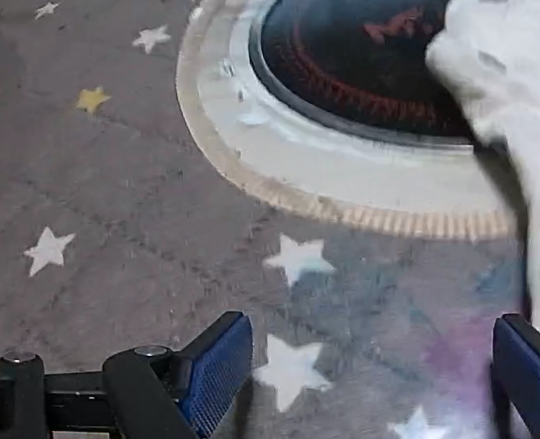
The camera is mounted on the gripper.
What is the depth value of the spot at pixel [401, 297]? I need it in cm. 18.9
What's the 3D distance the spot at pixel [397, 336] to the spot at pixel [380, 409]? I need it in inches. 1.0
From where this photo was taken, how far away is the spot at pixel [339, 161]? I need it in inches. 9.5
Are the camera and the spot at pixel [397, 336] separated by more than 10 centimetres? yep
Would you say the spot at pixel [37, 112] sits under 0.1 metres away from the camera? nope
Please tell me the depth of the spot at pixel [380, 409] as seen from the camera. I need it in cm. 16.5
